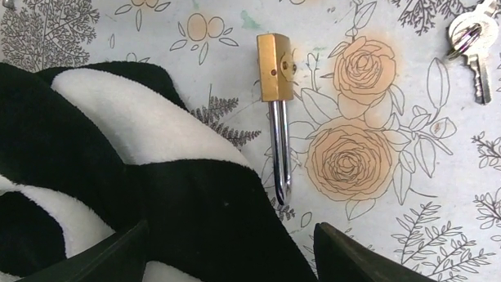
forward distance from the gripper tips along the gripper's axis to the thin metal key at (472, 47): 4.8 centimetres
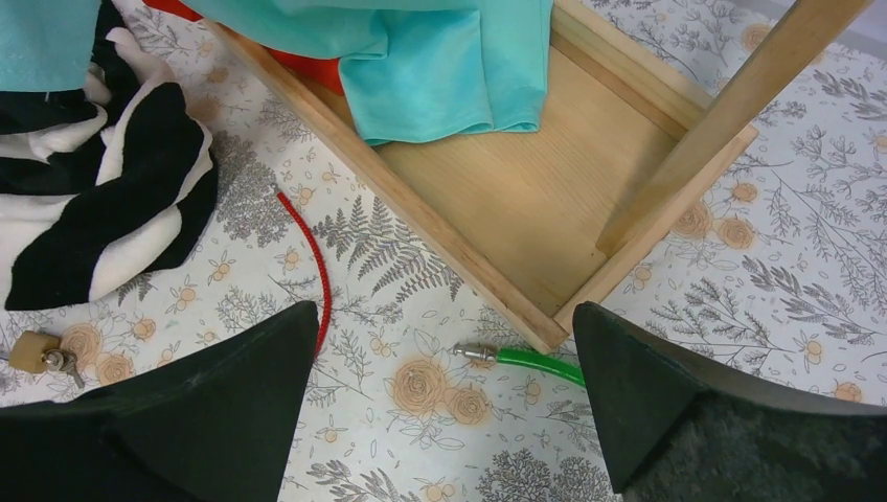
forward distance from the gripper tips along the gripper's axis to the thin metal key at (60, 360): 8.7 centimetres
